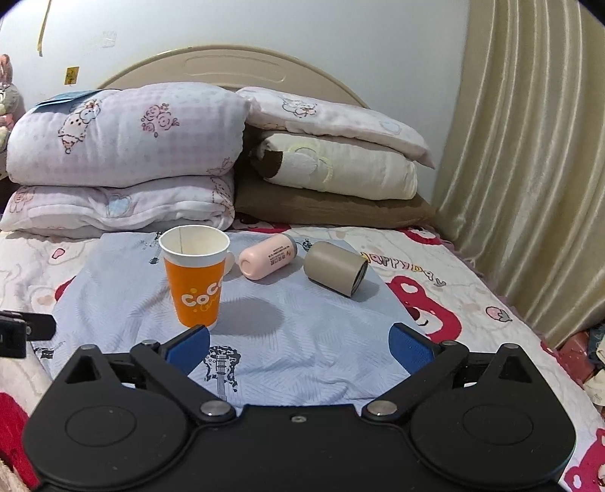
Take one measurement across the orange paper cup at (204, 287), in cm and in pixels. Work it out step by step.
Real span ≈ 14.3 cm
Edge pixels: (190, 225), (214, 326)
Span in pixels = √((214 - 190)² + (326 - 225)²) = 104 px
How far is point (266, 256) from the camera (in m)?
0.49
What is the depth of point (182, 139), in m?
0.50
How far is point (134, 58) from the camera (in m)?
0.77
